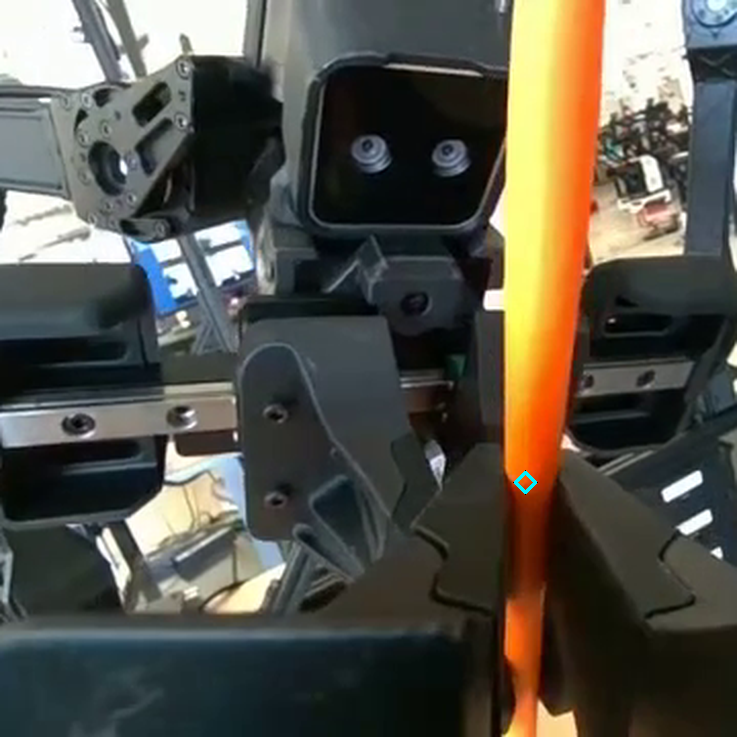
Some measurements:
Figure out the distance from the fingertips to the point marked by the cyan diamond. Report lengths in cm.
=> Around 2.1 centimetres
